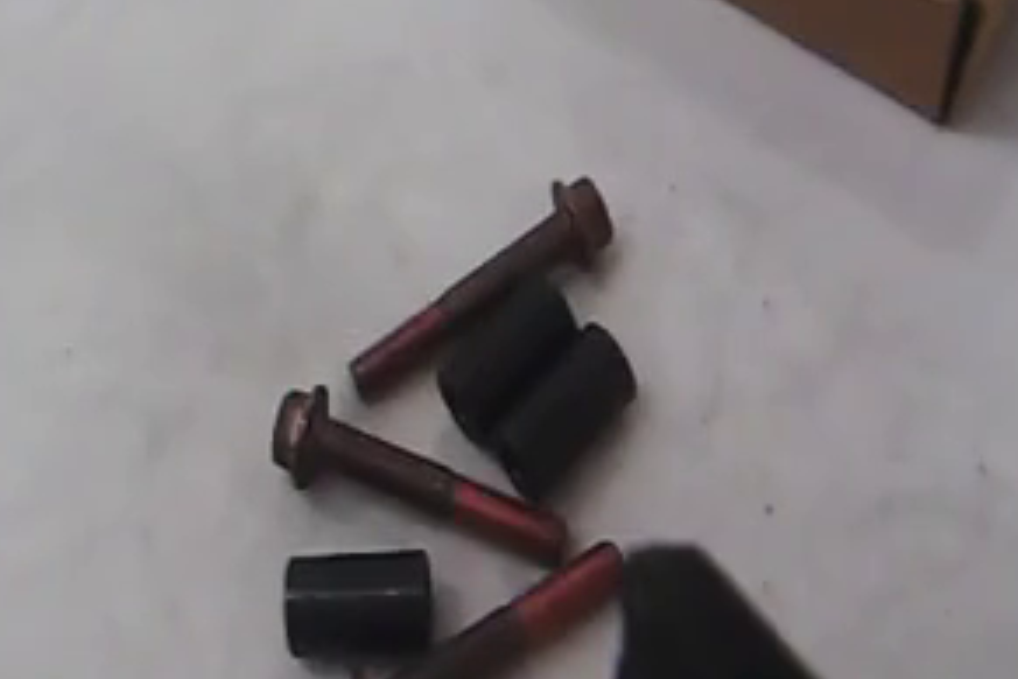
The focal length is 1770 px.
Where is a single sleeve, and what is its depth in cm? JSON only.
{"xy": [358, 603], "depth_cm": 37.4}
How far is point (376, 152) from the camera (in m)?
0.430
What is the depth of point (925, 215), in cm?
39.7
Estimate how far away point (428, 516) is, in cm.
39.5
